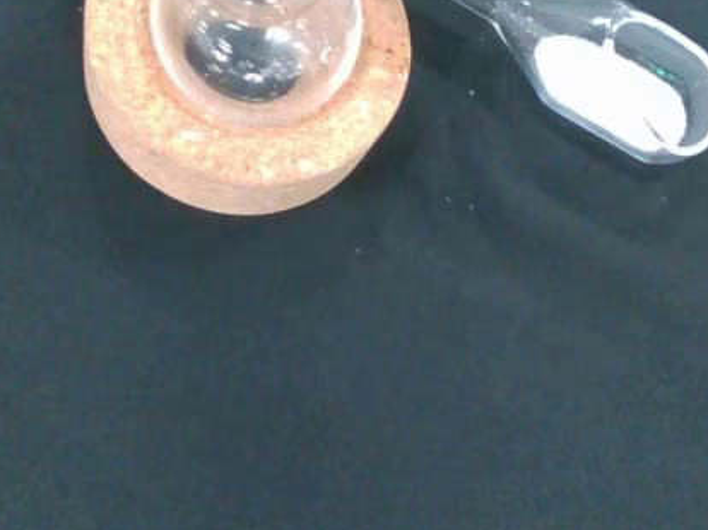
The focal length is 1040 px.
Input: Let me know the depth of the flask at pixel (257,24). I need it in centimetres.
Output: Estimated at 23.5 cm.
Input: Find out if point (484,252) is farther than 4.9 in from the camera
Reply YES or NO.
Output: YES
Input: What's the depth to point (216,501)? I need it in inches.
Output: Maybe 10.0 in.
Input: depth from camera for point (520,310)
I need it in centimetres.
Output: Looks like 28.6 cm.
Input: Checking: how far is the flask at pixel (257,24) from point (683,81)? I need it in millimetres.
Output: approx 135 mm
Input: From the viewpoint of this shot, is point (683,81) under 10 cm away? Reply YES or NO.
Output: NO
